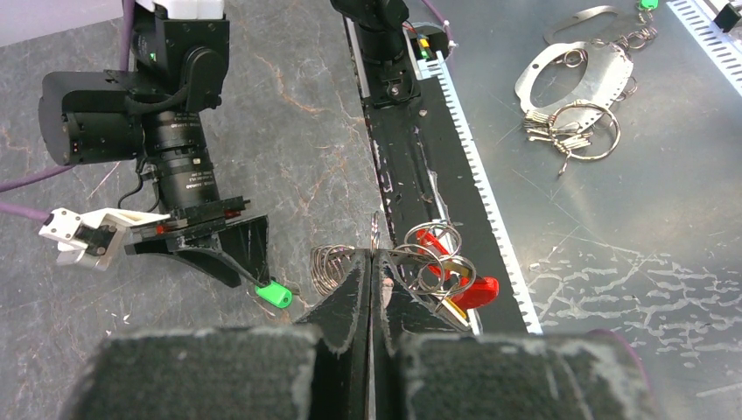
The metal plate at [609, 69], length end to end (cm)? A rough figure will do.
15 centimetres
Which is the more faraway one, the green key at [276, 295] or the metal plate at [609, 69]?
the metal plate
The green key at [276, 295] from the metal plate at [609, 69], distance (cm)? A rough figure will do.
51 centimetres
